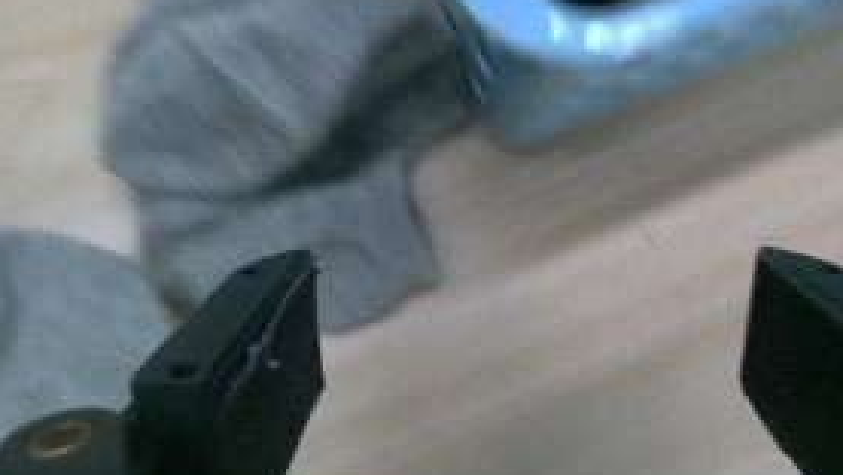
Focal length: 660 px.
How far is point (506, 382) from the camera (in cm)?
16.8
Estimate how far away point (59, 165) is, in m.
0.161
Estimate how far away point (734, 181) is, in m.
0.180
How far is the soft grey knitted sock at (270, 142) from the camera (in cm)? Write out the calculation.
Actual size ≈ 6.7 cm
Edge pixels: (104, 118), (405, 162)
Apparent size = √((405 − 104)² + (162 − 118)²) = 304 px
Depth = focal length × actual size ÷ apparent size = 660 × 6.7 ÷ 304 = 14.5 cm
